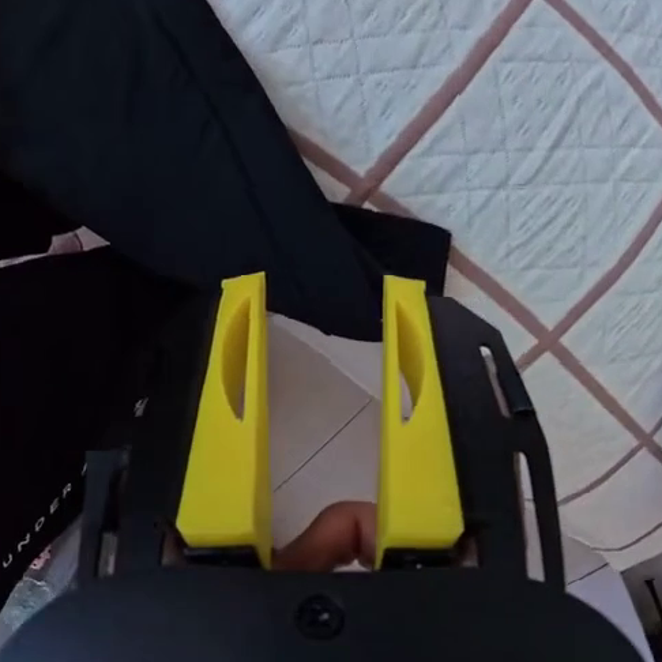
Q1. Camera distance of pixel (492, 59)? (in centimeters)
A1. approx. 23.5 centimeters

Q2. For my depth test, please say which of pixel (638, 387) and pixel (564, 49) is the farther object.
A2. pixel (638, 387)

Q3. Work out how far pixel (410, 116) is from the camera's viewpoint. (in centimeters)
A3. approx. 26.0 centimeters

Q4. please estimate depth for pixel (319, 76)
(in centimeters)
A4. approx. 25.2 centimeters

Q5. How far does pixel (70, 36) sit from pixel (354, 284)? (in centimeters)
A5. approx. 34.2 centimeters

